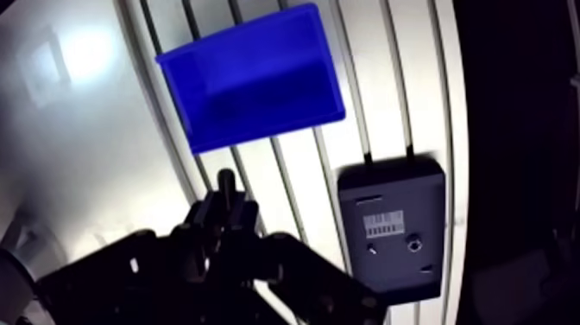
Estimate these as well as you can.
the white barcode label near (383, 226) depth value - 406 mm
true distance the white barcode label near (383, 226) to pixel (360, 62) - 205 mm
pixel (44, 241) camera distance - 472 mm
pixel (236, 173) distance from pixel (15, 151) - 397 mm
pixel (360, 62) observed depth - 324 mm
